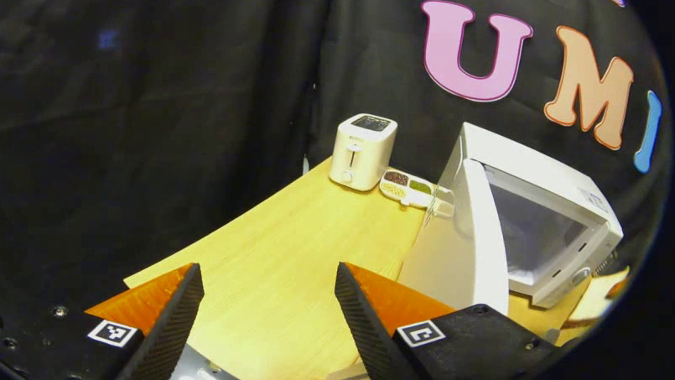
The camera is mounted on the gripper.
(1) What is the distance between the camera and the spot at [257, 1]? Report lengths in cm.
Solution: It's about 45.0 centimetres away.
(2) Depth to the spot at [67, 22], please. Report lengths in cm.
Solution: Close to 16.0 centimetres.
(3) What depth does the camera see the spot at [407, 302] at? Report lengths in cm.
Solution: It's 11.0 centimetres away.
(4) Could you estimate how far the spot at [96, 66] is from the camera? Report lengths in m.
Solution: I'd estimate 0.247 metres.
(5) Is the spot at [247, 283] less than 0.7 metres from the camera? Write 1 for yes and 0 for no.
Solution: 1
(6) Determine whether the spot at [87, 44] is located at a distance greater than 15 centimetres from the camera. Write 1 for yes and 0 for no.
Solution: 1
